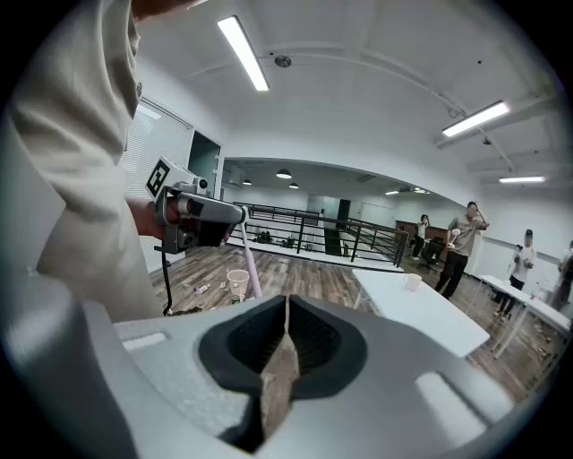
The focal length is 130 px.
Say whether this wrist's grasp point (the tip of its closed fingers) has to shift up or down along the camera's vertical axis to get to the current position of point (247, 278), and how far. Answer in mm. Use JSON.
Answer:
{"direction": "down", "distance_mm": 531}

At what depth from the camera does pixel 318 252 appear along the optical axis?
3390 millimetres

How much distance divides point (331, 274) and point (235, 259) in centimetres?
186.0

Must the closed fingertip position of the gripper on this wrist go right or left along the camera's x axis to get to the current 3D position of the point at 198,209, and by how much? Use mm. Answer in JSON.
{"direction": "left", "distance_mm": 119}

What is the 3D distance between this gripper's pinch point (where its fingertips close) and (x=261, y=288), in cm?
183.4

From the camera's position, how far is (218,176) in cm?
285.2

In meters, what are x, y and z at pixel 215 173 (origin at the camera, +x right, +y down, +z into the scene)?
(-1.670, -1.273, 2.755)

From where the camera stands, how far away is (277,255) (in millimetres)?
2941

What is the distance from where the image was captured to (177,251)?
0.619 feet

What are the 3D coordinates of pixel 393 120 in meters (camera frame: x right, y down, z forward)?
(2.418, -2.493, 2.124)

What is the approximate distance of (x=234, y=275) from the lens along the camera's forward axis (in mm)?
1594

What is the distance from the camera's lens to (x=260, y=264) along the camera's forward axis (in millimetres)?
2407

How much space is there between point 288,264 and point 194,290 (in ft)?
5.539

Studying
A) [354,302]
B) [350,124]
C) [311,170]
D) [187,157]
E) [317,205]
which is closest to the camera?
[354,302]

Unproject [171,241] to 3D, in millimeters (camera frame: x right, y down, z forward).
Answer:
(-192, 21, 181)

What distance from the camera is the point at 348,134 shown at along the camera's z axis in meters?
2.393

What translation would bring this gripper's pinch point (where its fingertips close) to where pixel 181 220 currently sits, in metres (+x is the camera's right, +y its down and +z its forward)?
(-0.170, -0.068, 0.083)

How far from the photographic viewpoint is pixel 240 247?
3.051m

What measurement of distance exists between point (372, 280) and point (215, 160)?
3509 millimetres

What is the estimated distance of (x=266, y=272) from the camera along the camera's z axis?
2.153 m

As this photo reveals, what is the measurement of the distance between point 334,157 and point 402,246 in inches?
104.28

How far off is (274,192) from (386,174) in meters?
6.171

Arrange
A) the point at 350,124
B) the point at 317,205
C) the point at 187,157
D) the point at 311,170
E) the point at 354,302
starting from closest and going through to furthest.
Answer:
1. the point at 354,302
2. the point at 187,157
3. the point at 350,124
4. the point at 311,170
5. the point at 317,205

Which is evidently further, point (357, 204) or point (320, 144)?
point (357, 204)

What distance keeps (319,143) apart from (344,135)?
58.0cm

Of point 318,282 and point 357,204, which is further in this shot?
point 357,204

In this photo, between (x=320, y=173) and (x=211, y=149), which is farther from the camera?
(x=320, y=173)
